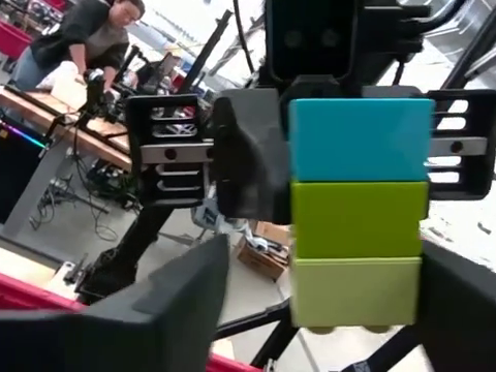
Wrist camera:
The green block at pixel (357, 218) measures 2.0cm across.
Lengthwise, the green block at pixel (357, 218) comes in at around 3.3cm.
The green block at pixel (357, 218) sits 8.7cm from the camera.
